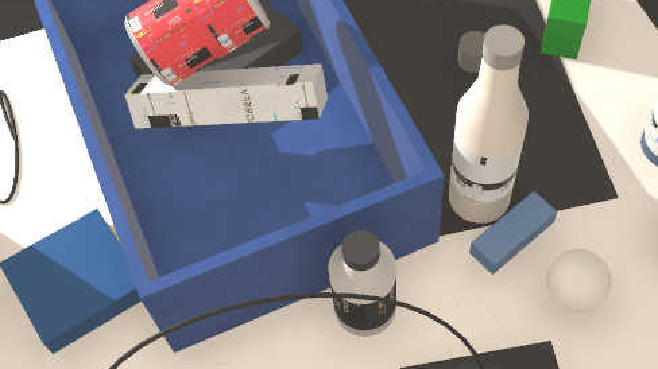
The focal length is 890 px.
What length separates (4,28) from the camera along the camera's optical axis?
2204mm

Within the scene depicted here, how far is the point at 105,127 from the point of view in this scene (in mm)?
920

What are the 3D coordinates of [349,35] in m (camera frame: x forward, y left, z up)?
(0.814, -0.020, 0.136)

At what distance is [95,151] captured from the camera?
76.3cm

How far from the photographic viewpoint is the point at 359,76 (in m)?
0.838

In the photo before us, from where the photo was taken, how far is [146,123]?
85.3 centimetres

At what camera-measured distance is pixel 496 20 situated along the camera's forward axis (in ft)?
3.160

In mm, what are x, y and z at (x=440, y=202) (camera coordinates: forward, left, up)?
(765, -97, -16)

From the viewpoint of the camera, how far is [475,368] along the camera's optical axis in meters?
0.708

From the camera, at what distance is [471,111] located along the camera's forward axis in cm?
71.2

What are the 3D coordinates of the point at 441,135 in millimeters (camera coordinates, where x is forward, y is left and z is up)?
(890, -114, 50)

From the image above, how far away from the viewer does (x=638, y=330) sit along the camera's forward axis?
0.771m
